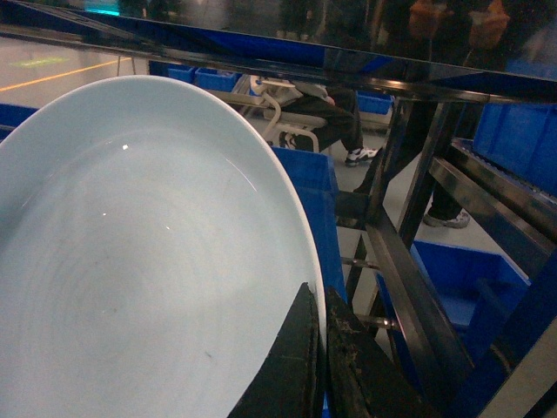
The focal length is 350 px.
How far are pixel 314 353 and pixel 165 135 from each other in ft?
0.317

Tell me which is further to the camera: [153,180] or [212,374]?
[153,180]

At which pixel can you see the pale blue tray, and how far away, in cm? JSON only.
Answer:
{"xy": [131, 262], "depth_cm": 13.3}

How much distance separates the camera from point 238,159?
118 millimetres

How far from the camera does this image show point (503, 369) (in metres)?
0.295

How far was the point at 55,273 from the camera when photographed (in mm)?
140

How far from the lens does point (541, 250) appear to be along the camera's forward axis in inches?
17.85

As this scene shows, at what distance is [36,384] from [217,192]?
0.322 feet

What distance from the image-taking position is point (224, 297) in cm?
11.8

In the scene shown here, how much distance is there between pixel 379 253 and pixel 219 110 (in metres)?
0.800

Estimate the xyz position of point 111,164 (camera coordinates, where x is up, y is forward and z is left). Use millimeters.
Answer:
(21, 140, 69)

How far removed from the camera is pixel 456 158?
86.5 centimetres

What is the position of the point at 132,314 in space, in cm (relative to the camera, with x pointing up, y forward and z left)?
(-3.6, 12.8, 5.6)

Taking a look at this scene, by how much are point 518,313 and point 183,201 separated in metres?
0.295

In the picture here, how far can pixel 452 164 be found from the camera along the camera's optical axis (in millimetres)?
868

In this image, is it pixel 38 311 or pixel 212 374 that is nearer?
pixel 212 374

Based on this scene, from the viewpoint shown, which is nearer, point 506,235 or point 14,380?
point 14,380

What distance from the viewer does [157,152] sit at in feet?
0.441
